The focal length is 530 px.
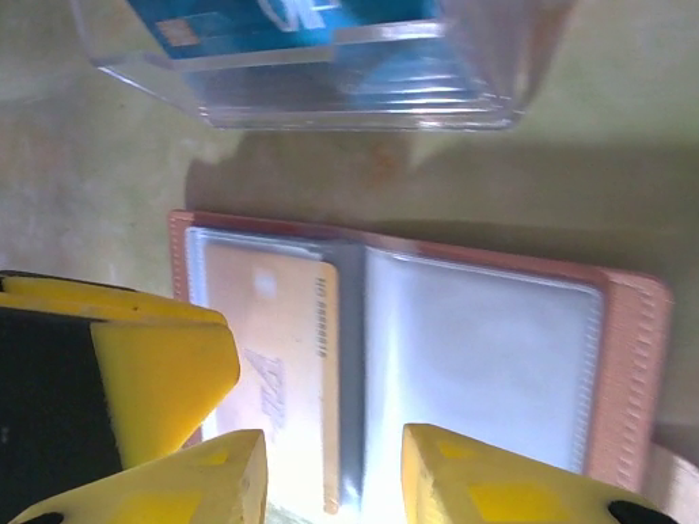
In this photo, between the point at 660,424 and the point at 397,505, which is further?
the point at 397,505

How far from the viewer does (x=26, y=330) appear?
0.316 ft

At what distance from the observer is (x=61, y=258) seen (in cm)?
24.9

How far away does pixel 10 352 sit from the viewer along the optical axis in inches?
3.76

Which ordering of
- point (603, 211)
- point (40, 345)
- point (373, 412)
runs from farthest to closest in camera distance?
point (373, 412) → point (603, 211) → point (40, 345)

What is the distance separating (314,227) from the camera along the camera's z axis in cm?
16.7

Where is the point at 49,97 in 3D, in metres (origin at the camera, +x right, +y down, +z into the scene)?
(-0.134, -0.074, 0.226)

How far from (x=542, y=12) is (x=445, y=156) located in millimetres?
40

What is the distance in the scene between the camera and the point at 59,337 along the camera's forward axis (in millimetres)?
99

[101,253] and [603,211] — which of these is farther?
[101,253]

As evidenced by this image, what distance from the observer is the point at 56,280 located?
152mm

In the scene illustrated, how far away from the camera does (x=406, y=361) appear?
0.15m

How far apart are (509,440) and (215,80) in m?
0.13

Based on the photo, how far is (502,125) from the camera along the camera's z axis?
13.1cm

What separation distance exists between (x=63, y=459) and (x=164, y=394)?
0.073 feet

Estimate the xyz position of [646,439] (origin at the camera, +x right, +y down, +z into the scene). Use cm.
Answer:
(6.7, 4.0, 12.2)

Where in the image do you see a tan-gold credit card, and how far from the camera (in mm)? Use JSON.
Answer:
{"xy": [278, 346], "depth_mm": 169}

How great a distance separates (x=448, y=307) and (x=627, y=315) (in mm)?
40
